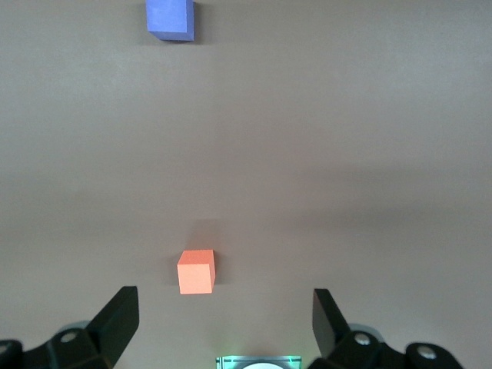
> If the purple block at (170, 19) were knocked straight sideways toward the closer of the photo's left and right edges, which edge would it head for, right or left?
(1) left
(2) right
1
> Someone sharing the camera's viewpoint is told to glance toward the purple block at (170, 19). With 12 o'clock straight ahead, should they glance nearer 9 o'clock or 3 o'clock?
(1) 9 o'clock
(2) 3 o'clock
1
